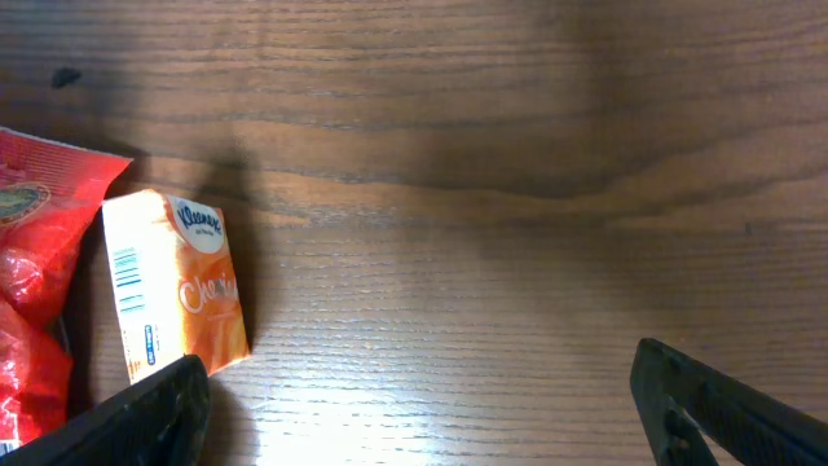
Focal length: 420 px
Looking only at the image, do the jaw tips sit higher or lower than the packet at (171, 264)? lower
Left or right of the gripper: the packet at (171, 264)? left
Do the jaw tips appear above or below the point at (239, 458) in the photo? above
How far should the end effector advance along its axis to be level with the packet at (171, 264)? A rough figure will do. around 6cm
